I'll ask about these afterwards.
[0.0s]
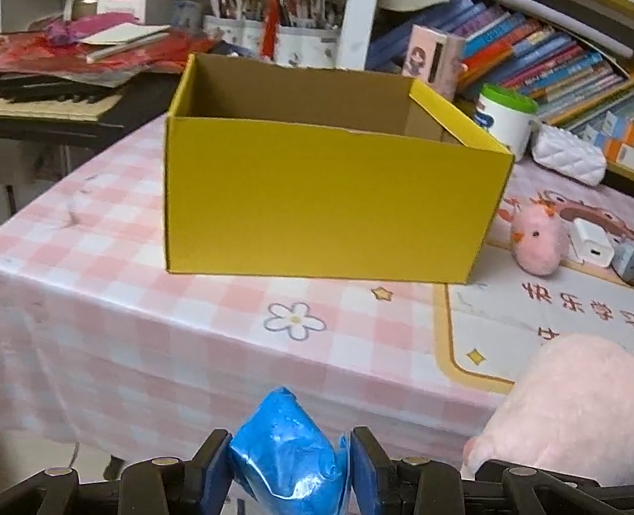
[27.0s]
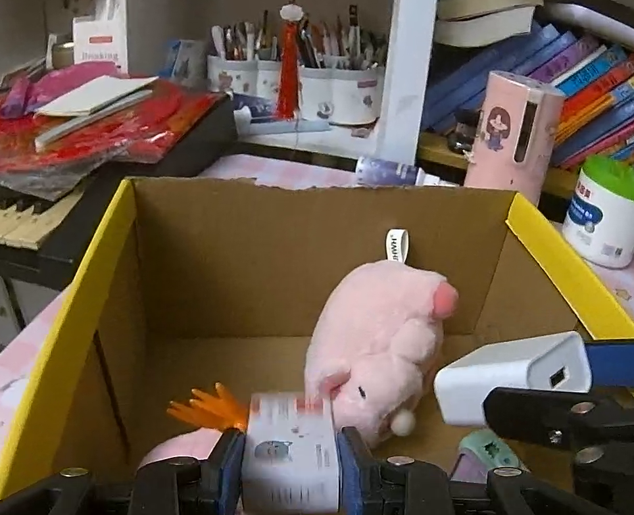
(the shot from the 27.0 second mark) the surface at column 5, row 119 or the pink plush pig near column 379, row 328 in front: pink plush pig near column 379, row 328
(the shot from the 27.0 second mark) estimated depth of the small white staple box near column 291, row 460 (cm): 12.7
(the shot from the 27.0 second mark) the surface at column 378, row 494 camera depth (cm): 9.4
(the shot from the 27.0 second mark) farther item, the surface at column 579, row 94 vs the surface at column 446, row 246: surface at column 579, row 94
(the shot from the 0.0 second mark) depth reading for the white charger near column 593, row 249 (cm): 47.4
